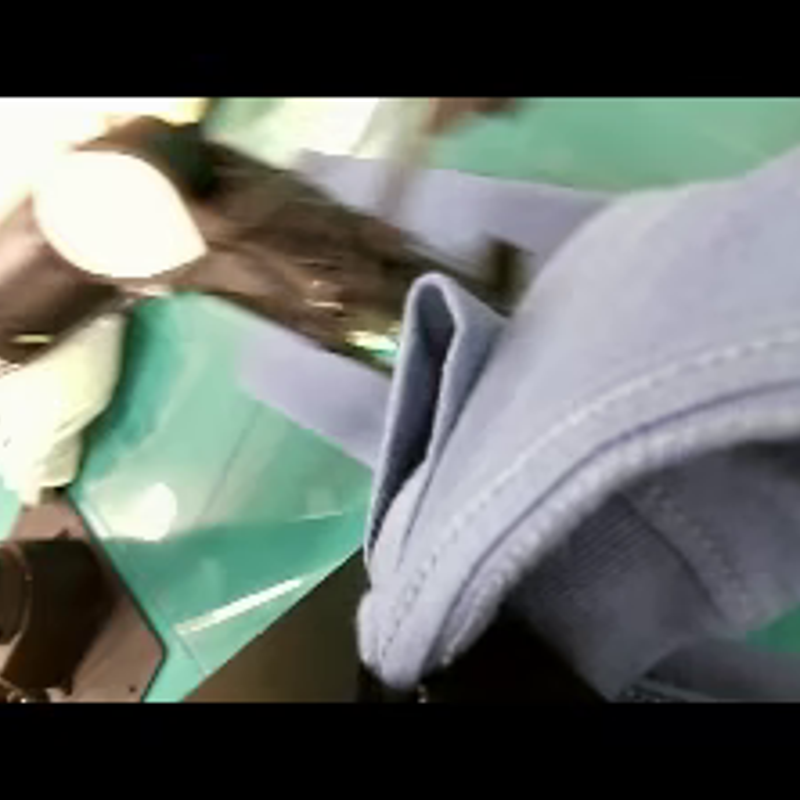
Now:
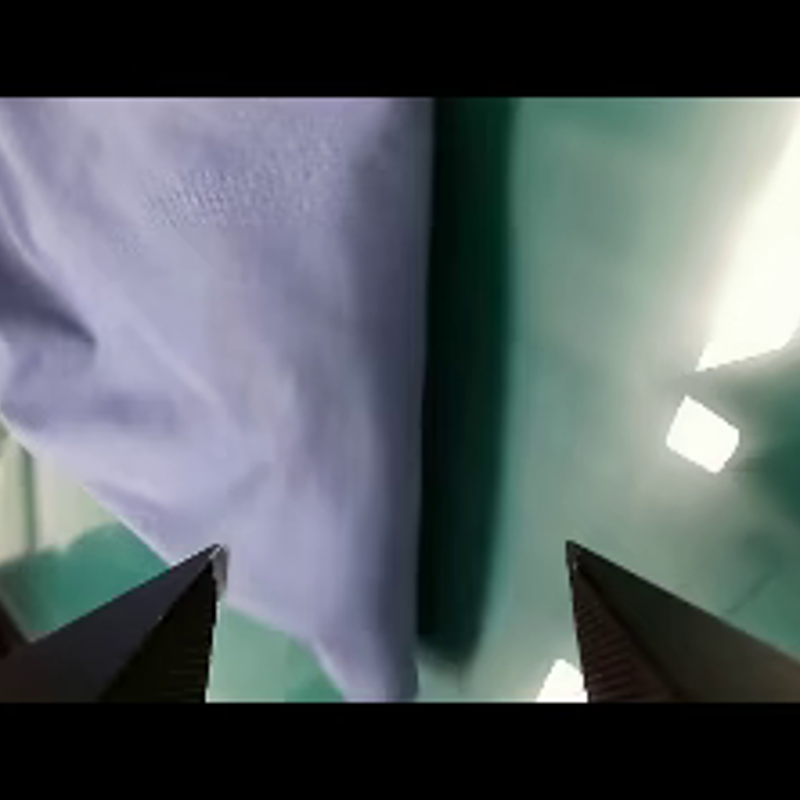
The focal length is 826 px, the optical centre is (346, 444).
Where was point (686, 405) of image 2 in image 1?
out of view
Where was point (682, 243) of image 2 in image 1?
out of view
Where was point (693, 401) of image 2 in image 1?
out of view
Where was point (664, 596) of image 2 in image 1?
on the gripper
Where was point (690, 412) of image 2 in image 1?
out of view
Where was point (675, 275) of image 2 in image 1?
out of view
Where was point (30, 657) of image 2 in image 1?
on the gripper
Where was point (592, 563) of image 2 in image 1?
on the gripper
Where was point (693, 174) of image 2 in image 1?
out of view
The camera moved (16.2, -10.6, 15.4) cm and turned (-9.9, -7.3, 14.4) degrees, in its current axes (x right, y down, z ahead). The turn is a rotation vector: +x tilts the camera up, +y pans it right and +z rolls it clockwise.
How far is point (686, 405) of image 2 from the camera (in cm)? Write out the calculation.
Match in image 1: out of view, so can't triangulate
Estimated depth ≈ 16.0 cm
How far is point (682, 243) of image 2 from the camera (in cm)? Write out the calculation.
Match in image 1: out of view, so can't triangulate
Estimated depth ≈ 15.2 cm
